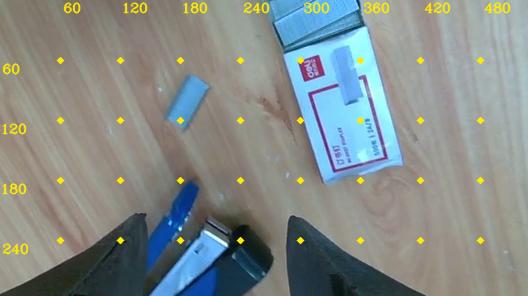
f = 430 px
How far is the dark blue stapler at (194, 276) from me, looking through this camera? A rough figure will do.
~25 cm.
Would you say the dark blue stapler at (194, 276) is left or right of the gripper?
Left.
